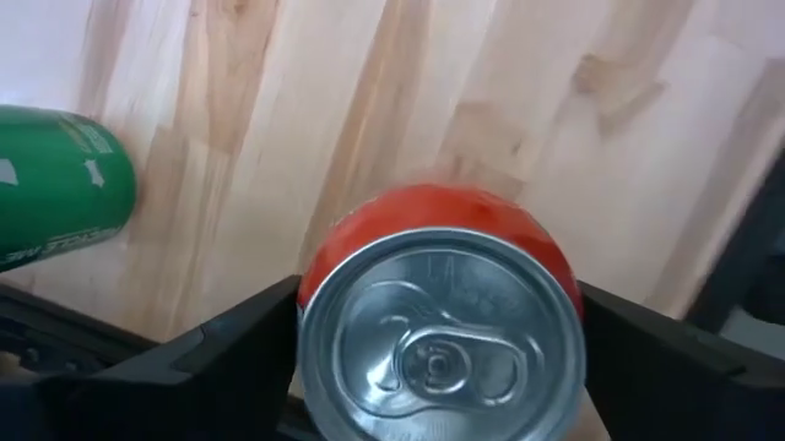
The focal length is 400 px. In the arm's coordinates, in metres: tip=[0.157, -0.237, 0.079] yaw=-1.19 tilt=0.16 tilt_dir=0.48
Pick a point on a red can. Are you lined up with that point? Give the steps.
Red can: at (438, 321)
Spot straight below the gripper: (432, 293)
Error right in the picture ≈ -0.001 m
Error up in the picture ≈ 0.006 m, ignoring height (the point only appears below the landing spot because of the viewpoint)
Picture right, in the arm's axes = (cos(yaw), sin(yaw)) = (cos(-1.19), sin(-1.19)) = (0.372, -0.928)
Picture up, in the arm's axes = (-sin(yaw), cos(yaw)) = (0.928, 0.372)
Move = error right · picture right + error up · picture up = -0.001 · (0.372, -0.928) + 0.006 · (0.928, 0.372) = (0.005, 0.003) m
Goal = tip + move = (0.157, -0.237) + (0.005, 0.003) = (0.162, -0.234) m
Length of the move = √(0.005² + 0.003²) = 0.006 m
Lined up (within 0.02 m)? 0.006 < 0.02, so yes
